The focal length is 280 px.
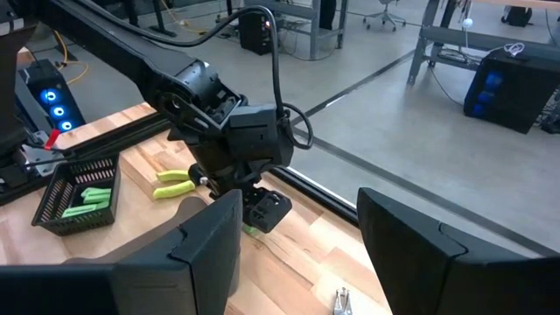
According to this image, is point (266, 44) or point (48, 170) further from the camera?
point (266, 44)

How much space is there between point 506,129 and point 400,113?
76.7 centimetres

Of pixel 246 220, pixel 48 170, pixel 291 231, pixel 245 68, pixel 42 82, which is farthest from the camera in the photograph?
pixel 245 68

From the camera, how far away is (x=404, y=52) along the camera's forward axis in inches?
136.10

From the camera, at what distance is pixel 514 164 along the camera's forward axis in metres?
1.843

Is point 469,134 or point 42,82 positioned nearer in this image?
point 42,82

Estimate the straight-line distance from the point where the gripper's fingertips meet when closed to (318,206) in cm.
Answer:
41.6

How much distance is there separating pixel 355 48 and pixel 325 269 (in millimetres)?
3613

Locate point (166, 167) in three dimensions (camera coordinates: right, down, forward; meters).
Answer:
(-0.238, 0.025, 0.606)

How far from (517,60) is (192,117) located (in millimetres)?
2483

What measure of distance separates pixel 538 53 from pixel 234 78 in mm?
2475

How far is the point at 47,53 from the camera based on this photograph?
3.497 metres

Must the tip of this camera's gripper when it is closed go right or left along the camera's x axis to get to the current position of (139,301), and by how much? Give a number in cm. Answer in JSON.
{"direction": "left", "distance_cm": 3.0}

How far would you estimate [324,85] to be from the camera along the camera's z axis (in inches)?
110.71

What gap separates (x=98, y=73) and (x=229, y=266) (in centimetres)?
373.3

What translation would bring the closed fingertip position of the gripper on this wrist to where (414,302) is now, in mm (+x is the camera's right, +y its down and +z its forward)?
(25, 20, -35)

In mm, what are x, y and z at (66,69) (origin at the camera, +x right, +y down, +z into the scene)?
(-2382, -965, 3168)

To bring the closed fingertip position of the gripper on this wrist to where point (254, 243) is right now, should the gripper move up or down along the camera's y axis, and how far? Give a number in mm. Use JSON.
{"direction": "down", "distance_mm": 122}

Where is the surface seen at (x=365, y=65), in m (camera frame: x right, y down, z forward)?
(0.970, -1.011, 3.182)

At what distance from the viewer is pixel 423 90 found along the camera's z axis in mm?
2683

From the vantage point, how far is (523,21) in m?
3.457

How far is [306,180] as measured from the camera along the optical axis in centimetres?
55.0

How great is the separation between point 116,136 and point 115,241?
31.2cm

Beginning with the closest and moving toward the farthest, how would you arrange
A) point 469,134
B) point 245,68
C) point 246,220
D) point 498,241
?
1. point 246,220
2. point 498,241
3. point 469,134
4. point 245,68

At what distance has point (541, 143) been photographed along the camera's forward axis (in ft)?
6.586

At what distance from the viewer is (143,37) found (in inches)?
12.75
